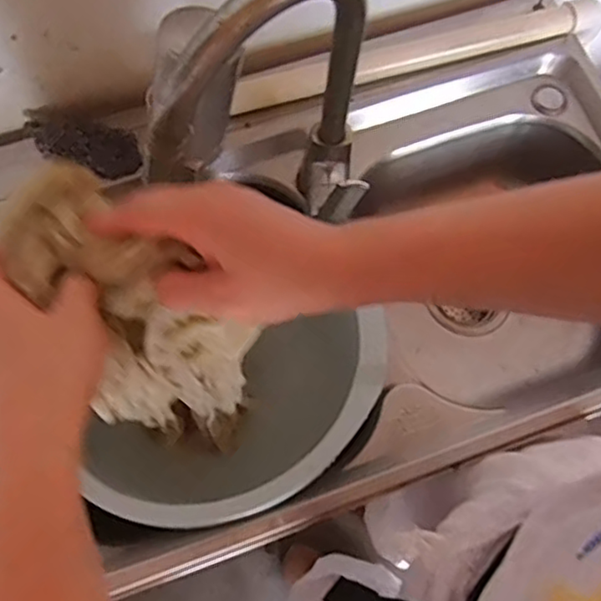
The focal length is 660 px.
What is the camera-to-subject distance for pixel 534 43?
76.2cm

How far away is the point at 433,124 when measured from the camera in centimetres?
76.4

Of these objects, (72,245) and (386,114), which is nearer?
(72,245)

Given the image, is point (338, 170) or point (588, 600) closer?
point (588, 600)

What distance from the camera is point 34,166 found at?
0.728 metres

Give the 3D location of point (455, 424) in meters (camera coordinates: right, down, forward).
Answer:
(0.149, 0.119, 0.652)

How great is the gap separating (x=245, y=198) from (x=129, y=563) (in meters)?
0.396

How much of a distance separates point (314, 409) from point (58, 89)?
45.4cm

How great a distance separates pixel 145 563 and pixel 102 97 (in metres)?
0.477

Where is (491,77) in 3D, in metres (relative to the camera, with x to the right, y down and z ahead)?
(0.218, -0.255, 0.763)

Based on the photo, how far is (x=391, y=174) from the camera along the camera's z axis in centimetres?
78.9

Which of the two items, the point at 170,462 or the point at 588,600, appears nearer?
the point at 588,600

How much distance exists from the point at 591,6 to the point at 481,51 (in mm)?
130

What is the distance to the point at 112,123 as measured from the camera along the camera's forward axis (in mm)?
716

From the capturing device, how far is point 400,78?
2.475 feet

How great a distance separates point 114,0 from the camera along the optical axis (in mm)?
588

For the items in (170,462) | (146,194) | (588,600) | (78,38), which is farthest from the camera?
(170,462)

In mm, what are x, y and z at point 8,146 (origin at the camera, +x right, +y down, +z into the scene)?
(-326, -172, 724)

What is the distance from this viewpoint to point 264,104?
2.346 feet

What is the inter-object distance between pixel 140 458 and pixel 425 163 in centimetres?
47.2

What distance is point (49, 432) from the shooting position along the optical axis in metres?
0.296

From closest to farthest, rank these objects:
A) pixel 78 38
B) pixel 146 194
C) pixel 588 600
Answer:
pixel 588 600 → pixel 146 194 → pixel 78 38

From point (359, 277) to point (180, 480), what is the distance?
0.486m
